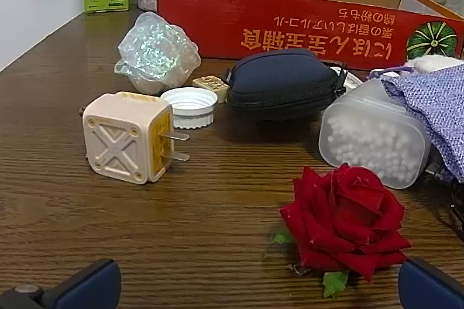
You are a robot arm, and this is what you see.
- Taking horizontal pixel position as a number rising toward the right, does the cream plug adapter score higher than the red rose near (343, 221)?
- No
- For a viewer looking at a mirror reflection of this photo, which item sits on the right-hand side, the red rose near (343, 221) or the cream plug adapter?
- The cream plug adapter
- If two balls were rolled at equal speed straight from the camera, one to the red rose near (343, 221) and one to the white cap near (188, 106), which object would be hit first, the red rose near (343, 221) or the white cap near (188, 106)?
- The red rose
